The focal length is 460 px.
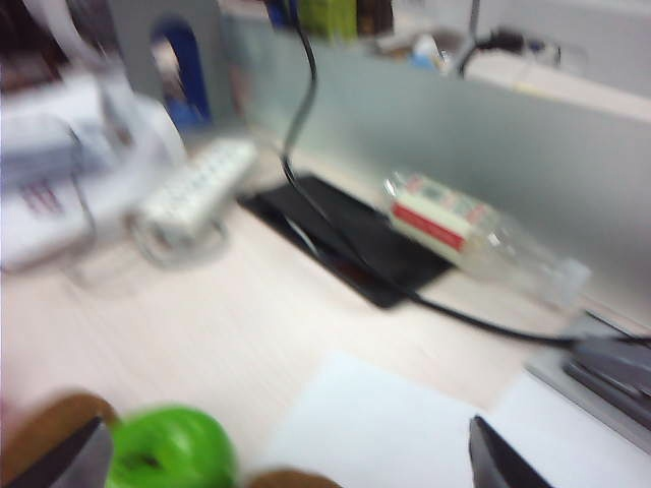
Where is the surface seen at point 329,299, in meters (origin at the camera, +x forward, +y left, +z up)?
(0.430, 0.002, -0.053)

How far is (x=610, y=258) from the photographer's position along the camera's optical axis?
383 mm

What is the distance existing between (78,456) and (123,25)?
67.9cm

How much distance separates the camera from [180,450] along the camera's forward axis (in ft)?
0.792

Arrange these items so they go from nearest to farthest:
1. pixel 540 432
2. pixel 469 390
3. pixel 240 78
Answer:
pixel 540 432, pixel 469 390, pixel 240 78

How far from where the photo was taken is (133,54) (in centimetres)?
65.3

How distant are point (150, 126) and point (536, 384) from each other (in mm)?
520

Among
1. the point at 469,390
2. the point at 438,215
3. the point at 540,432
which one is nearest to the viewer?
the point at 540,432

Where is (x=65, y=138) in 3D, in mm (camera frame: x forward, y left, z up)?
(550, 315, 123)

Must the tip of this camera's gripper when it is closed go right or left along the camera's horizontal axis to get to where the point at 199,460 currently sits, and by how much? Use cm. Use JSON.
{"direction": "left", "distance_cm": 5.9}

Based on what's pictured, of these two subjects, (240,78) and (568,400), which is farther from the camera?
(240,78)

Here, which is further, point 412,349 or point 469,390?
point 412,349

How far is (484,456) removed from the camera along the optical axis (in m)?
0.085

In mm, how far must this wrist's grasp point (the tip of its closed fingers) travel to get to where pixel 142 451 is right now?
186

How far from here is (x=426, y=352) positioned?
1.231 feet

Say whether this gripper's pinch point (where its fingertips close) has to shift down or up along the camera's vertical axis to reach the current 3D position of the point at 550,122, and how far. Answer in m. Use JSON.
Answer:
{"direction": "up", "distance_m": 0.133}

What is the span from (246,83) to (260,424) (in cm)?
54.9

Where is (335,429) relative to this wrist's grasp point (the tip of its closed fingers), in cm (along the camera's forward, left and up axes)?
(22.7, -1.2, -9.3)

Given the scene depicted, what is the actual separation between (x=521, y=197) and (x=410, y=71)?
0.537 feet

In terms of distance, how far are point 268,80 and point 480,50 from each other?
0.970ft

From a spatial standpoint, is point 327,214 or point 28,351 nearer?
point 28,351

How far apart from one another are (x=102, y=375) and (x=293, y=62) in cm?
43.5

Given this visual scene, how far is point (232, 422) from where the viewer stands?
33.1cm

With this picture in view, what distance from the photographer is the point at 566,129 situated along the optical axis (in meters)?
0.363

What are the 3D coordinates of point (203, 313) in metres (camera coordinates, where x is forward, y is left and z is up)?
(0.421, 0.116, -0.065)

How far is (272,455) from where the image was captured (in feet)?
1.016

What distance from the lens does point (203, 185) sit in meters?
0.535
